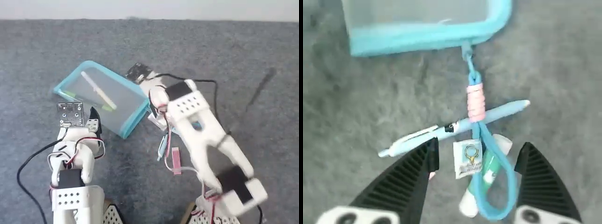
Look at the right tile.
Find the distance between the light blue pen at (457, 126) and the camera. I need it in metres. 0.195 m.
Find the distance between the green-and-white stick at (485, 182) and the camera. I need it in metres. 0.197 m.
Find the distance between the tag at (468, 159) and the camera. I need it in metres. 0.186 m.
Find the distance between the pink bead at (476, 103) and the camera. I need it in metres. 0.178 m.
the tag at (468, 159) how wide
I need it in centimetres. 2.6 cm.
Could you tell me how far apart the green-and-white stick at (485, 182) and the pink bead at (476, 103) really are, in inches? 3.0 in.
